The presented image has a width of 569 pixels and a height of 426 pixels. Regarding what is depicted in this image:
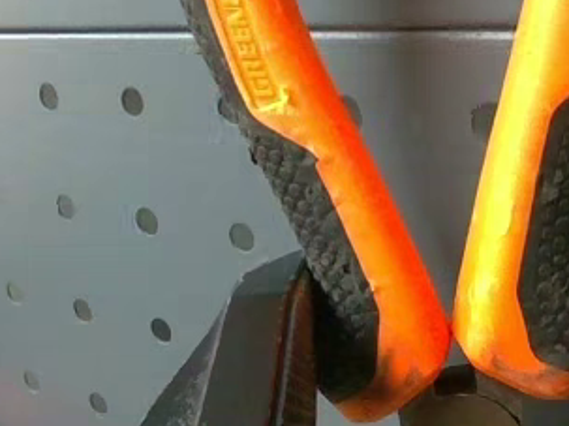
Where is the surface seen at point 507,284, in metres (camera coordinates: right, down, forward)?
(0.026, 0.008, 0.083)

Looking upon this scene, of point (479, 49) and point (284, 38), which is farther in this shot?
point (479, 49)

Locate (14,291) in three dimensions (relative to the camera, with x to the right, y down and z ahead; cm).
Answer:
(-6.3, 1.9, 18.4)

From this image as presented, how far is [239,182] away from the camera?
0.135 meters

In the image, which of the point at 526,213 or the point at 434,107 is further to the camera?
the point at 434,107

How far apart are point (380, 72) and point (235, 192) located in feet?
0.119

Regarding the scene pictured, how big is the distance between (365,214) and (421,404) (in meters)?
0.028

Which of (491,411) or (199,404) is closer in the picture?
(199,404)

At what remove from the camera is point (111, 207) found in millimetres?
156

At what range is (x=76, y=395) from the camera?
0.183 m

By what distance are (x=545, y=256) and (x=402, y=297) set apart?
0.056 ft

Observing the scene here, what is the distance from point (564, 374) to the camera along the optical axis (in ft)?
0.282

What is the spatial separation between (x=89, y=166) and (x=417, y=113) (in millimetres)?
74

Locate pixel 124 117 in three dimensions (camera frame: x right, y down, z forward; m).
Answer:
(-0.030, -0.018, 0.147)

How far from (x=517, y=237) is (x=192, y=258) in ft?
0.258

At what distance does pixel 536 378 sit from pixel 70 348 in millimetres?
121

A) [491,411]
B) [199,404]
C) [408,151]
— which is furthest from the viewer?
[408,151]

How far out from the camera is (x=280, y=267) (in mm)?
91

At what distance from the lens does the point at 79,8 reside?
146 mm

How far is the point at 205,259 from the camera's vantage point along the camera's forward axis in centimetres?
14.4

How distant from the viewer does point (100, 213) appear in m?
0.158

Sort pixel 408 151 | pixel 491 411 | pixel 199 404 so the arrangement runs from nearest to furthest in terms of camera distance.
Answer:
pixel 199 404, pixel 491 411, pixel 408 151

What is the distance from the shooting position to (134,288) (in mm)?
158
